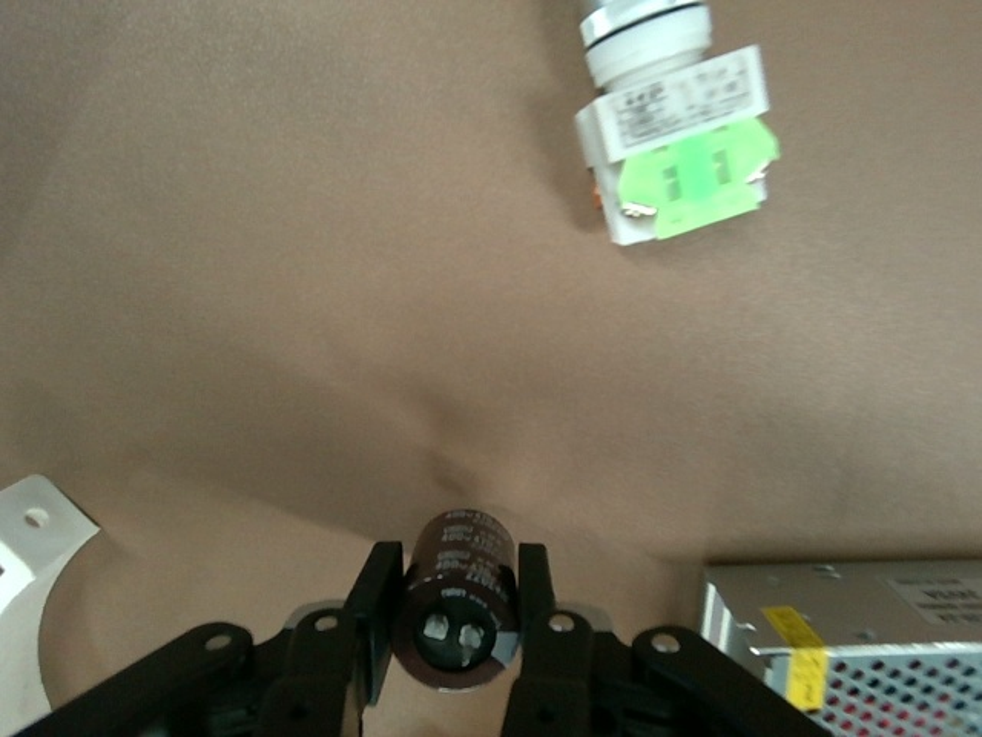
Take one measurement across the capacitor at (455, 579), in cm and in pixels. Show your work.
True span ≈ 4.7 cm
Edges: (455, 510), (455, 688)
Span in pixels = 688 - 510 = 178 px
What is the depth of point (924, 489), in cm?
19.3
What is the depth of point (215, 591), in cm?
19.3
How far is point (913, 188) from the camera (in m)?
0.164
